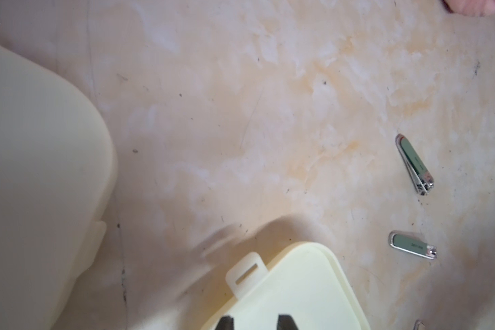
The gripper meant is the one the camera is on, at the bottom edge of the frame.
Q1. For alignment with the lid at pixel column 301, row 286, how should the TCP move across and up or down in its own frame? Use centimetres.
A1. The gripper should go 3.1 cm to the right and 2.6 cm down.

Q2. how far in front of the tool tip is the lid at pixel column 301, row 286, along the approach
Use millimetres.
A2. 45 mm ahead.

